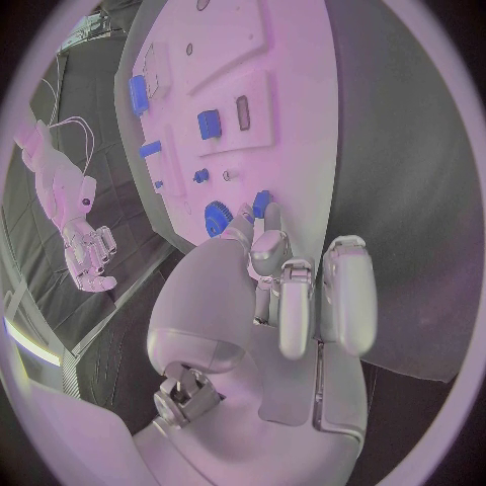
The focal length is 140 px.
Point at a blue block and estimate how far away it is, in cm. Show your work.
Location: (210, 126)
Edge pixels: (207, 110), (212, 137)
Size in pixels = √((212 − 207)² + (137 − 110)²) = 27 px
Actual size ≈ 2.3 cm
Depth = focal length × actual size ÷ size in pixels = 140 × 2.3 ÷ 27 = 11.9 cm
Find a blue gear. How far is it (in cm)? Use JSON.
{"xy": [218, 217], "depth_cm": 18.4}
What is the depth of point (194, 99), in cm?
12.2
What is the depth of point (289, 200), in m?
0.12
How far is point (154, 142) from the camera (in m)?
0.18
